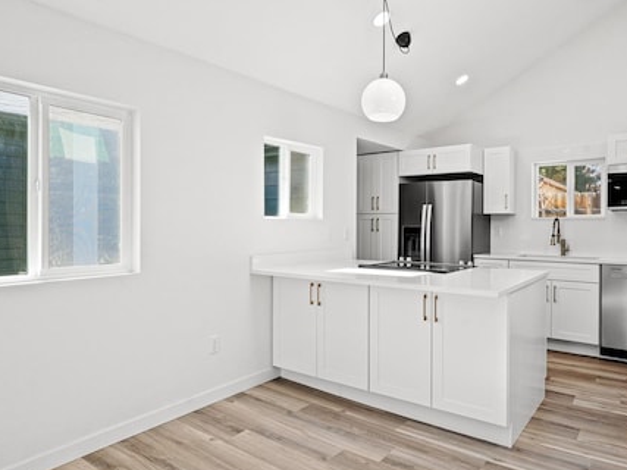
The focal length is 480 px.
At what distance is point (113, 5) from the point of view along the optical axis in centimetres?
269

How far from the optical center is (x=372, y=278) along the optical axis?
10.5 ft

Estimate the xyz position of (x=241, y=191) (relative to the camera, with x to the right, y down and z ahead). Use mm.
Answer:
(-535, -326, 3662)

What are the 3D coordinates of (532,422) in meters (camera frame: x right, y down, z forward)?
(1.40, 1.20, 2.97)

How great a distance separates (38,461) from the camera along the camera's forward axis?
254cm

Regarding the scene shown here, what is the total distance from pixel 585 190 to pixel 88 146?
470 cm

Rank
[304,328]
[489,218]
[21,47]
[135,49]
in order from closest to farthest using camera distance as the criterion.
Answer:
[21,47]
[135,49]
[304,328]
[489,218]

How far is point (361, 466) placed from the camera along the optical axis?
251 cm

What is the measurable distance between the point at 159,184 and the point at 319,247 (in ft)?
5.64

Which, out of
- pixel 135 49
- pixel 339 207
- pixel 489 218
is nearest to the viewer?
pixel 135 49

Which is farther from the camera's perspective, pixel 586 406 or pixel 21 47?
pixel 586 406

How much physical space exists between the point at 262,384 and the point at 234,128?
1987 mm

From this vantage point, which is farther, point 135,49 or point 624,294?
point 624,294

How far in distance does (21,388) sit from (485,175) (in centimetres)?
470

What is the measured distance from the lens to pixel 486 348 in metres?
2.67

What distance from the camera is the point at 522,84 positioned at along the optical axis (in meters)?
5.38

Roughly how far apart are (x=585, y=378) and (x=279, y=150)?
319 cm

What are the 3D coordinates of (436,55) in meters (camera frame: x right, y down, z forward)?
(1.12, -1.62, 4.28)

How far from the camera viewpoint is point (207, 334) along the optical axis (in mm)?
3429

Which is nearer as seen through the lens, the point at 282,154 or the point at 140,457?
the point at 140,457

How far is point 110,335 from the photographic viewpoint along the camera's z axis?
9.43 feet

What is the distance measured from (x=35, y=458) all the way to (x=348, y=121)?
359cm

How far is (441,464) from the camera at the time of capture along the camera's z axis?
250 centimetres
